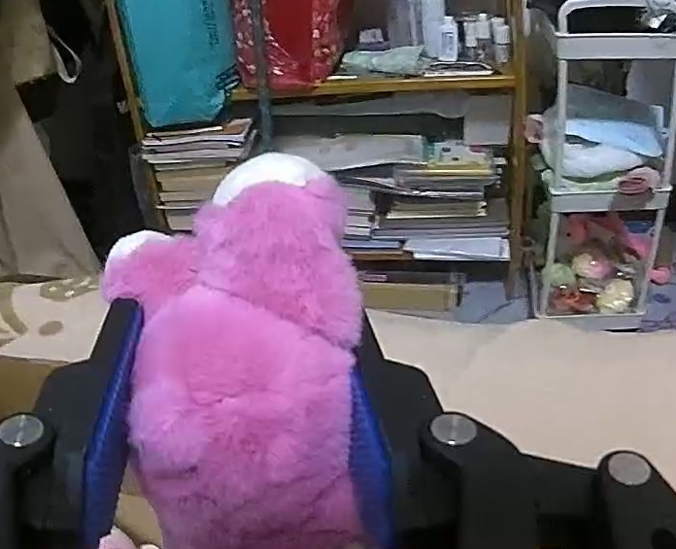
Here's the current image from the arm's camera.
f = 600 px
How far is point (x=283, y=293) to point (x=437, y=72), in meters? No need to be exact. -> 0.90
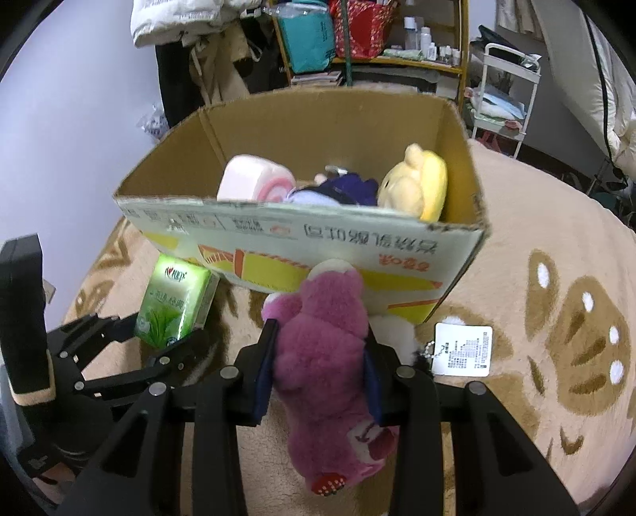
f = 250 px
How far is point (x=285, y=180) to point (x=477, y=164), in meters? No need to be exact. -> 0.26
